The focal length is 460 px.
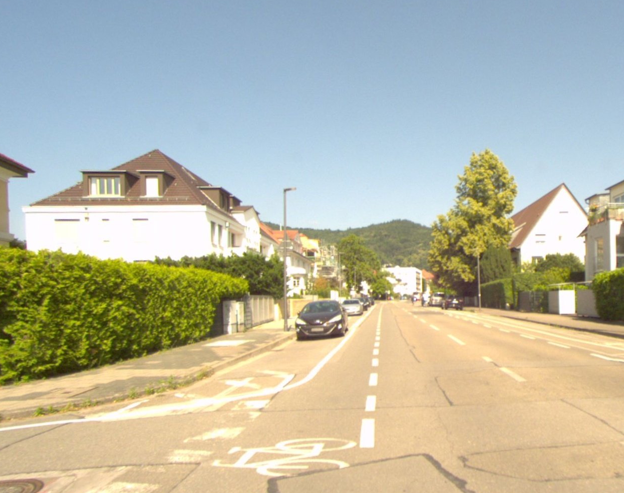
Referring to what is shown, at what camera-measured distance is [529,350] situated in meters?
11.8

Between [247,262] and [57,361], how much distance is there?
19803mm

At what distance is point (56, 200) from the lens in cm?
3813

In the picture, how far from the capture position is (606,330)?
16.6 metres

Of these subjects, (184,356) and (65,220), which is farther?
(65,220)

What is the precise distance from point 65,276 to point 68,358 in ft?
5.32

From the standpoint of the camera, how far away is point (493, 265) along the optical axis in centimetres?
4783

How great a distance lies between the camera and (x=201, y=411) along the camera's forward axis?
7.20 metres

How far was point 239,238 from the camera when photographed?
44.6m

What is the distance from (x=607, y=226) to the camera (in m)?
26.7

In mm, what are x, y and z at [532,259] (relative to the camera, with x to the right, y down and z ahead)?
(25793, 1337, 48967)

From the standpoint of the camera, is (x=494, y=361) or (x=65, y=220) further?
(x=65, y=220)

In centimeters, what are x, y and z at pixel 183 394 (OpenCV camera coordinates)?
(-212, 262, 849)

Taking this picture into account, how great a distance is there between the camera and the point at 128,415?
289 inches

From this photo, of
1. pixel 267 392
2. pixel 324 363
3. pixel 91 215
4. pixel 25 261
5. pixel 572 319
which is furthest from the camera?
pixel 91 215

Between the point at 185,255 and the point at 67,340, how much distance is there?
2583 cm

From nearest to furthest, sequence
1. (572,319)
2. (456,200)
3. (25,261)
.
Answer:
(25,261)
(572,319)
(456,200)

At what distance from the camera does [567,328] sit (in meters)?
19.0

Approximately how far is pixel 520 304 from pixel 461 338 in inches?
920

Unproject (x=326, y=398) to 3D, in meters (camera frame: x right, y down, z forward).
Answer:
(0.29, 2.46, 7.30)

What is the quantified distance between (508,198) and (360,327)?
1455 inches

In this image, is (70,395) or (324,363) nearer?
(70,395)

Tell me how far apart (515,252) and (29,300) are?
56304mm
